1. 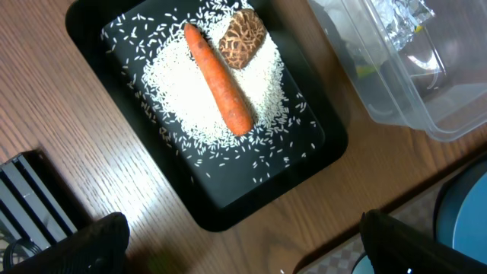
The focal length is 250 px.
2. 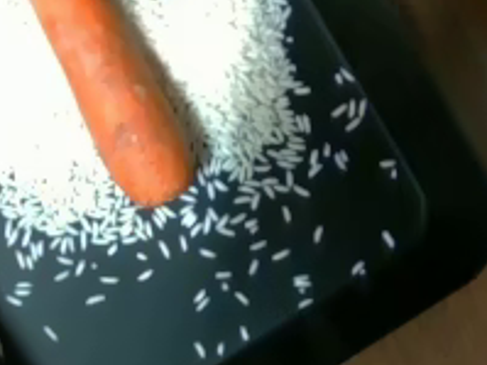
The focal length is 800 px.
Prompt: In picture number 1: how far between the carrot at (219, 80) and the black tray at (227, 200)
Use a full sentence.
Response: Measured in 3D, the distance from the carrot at (219, 80) to the black tray at (227, 200) is 141 millimeters.

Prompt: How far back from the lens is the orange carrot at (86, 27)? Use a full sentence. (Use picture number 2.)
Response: The orange carrot at (86, 27) lies at roughly 262 millimeters from the camera.

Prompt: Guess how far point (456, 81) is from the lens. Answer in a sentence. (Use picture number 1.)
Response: The distance between the camera and point (456, 81) comes out to 297 millimeters.

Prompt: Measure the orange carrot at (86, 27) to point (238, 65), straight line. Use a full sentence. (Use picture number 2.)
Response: Point (238, 65) lies at a distance from the orange carrot at (86, 27) of about 59 millimeters.

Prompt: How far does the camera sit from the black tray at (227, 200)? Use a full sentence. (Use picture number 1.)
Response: Seen from the camera, the black tray at (227, 200) lies at a depth of 298 millimeters.

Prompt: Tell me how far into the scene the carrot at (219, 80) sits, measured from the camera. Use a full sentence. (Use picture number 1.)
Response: The z-distance from the camera to the carrot at (219, 80) is 264 millimeters.

